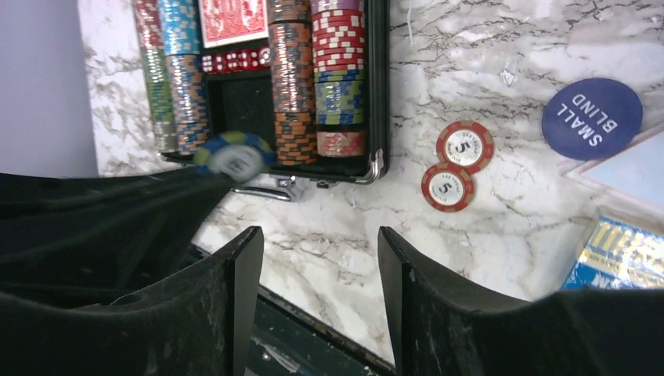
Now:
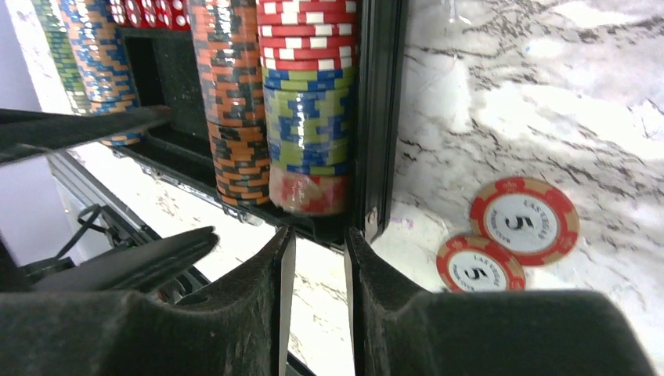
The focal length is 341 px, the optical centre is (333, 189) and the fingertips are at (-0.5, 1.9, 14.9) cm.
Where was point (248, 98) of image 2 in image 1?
[303, 95]
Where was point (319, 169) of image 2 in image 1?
[348, 126]
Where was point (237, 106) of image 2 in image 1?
[297, 100]
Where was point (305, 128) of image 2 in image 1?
[341, 101]
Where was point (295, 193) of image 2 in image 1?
[334, 145]
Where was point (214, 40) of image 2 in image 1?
[286, 64]
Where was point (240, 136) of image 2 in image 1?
[298, 118]
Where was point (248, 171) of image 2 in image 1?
[301, 141]
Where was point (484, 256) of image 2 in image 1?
[448, 173]
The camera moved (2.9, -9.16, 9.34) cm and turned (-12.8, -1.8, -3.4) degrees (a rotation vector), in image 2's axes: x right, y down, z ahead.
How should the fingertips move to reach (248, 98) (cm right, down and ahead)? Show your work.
Same point in image 1: (303, 95)
Lens distortion: small
Corrected for the turn = (303, 95) rotated by (12.8, 1.8, 3.4) degrees = (320, 5)
Parallax in y = 5 - 98 = -93 px
Pixels from centre = 5 - 189 = -184 px
Depth = (focal length * move down - pixels from centre * move ahead) / parallax = (341 * (-9.16) - (-184) * 9.34) / (-93) = (-3123.56 - (-1718.56)) / (-93) = -1405 / (-93) = 15.1 cm
Right of the camera = (x - centre x) * depth / focal length = (248 - 333) * 15.1 / 341 = -3.8 cm
Down from the camera = (y - centre y) * depth / focal length = (98 - 189) * 15.1 / 341 = -4.0 cm
Offset = (right, down, depth) - fingertips = (-3.8, -4.0, 15.1) - (-0.5, 1.9, 14.9) = (-3.3, -5.9, 0.2) cm
Between the fingers? no
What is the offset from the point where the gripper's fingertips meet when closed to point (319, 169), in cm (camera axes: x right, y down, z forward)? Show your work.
Same point in image 1: (348, 126)
Lens distortion: small
Corrected for the turn = (348, 126) rotated by (12.8, 1.8, 3.4) degrees = (367, 44)
Parallax in y = 44 - 169 = -125 px
Pixels from centre = 44 - 189 = -145 px
Depth = (focal length * move down - pixels from centre * move ahead) / parallax = (341 * (-9.16) - (-145) * 9.34) / (-125) = (-3123.56 - (-1354.3)) / (-125) = -1769.26 / (-125) = 14.2 cm
Right of the camera = (x - centre x) * depth / focal length = (319 - 333) * 14.2 / 341 = -0.6 cm
Down from the camera = (y - centre y) * depth / focal length = (169 - 189) * 14.2 / 341 = -0.8 cm
Offset = (right, down, depth) - fingertips = (-0.6, -0.8, 14.2) - (-0.5, 1.9, 14.9) = (-0.1, -2.7, -0.7) cm
Between the fingers? no
